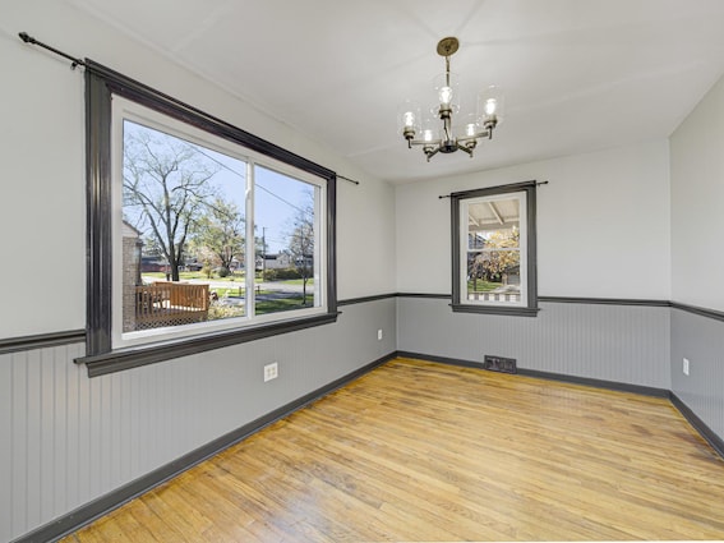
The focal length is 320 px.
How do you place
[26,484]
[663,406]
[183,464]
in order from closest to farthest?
1. [26,484]
2. [183,464]
3. [663,406]

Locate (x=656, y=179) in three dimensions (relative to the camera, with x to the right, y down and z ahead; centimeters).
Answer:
(298, -93, 303)

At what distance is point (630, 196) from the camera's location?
3.16 meters

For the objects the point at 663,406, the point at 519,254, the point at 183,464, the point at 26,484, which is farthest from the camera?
the point at 519,254

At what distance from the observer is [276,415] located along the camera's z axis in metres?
2.73

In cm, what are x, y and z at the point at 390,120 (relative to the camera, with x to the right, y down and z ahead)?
(26, -133, 277)

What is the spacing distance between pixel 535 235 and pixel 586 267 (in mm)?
633

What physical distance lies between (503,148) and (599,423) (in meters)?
2.71

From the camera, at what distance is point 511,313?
3.77m

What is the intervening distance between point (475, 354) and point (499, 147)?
8.17 feet

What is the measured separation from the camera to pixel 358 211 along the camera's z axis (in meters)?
3.90

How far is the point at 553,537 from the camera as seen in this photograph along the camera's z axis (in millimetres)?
1456

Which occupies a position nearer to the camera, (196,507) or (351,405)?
(196,507)

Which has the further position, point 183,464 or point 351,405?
point 351,405

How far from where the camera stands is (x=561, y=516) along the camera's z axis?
1578mm

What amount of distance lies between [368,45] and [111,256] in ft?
6.12

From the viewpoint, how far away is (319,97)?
95.7 inches

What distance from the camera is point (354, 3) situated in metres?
1.57

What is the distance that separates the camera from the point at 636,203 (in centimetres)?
313

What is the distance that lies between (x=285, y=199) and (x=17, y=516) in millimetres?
2462

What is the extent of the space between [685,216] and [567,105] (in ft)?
4.83

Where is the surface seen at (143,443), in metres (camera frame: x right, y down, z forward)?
(-1.25, 1.00, 1.89)

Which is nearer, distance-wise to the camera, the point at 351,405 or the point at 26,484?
the point at 26,484
